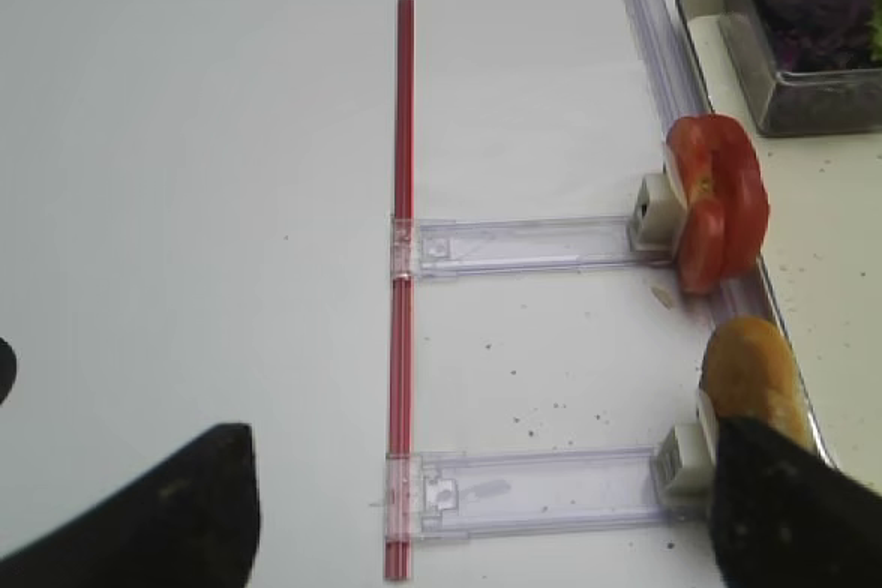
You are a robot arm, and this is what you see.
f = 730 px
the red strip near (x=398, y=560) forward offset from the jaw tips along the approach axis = 0.151 m
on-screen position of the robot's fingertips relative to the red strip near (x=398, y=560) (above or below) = above
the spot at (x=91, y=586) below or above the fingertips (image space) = below
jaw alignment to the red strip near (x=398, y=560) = 0.035 m to the left, 0.148 m down
